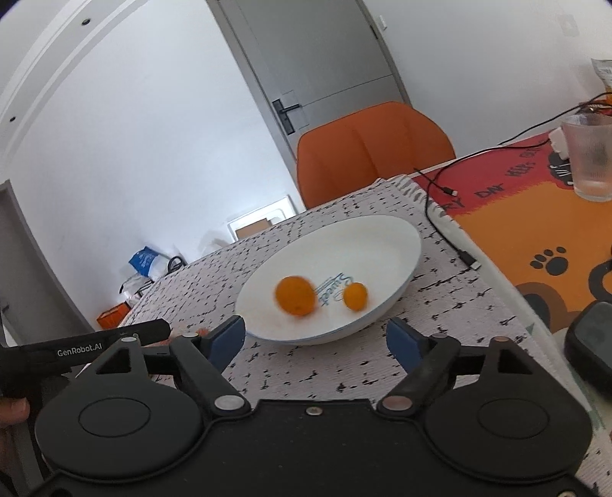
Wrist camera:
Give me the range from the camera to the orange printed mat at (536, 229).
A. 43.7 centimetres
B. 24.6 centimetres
B

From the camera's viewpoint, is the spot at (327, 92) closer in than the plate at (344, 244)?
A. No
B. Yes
A

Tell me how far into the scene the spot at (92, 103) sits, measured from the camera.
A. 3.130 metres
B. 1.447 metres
B

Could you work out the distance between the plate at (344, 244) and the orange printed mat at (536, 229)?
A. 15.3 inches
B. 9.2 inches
B

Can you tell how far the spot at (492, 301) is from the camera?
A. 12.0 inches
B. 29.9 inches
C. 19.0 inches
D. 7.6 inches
D

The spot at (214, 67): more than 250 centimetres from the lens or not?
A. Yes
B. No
B

